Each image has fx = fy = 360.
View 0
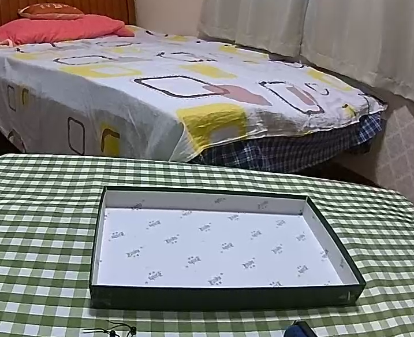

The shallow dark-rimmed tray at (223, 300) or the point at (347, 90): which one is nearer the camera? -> the shallow dark-rimmed tray at (223, 300)
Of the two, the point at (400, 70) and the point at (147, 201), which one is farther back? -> the point at (400, 70)
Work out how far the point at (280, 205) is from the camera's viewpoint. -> approximately 57.3 centimeters
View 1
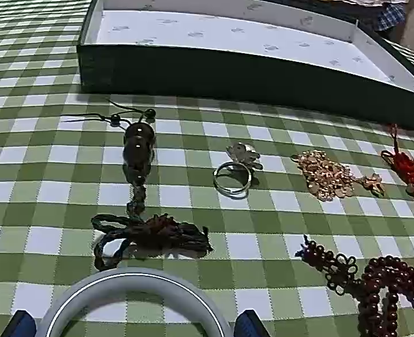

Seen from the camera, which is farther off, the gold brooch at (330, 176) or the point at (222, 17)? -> the point at (222, 17)
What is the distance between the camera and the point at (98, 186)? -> approximately 16.5 centimeters
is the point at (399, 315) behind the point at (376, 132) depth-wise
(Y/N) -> N
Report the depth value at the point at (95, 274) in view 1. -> approximately 12.2 centimeters
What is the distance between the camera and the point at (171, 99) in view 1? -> approximately 23.6 centimeters
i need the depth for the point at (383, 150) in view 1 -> approximately 24.5 centimeters
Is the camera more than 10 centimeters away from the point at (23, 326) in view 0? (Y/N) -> Y
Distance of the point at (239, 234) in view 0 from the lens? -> approximately 50.5 centimeters
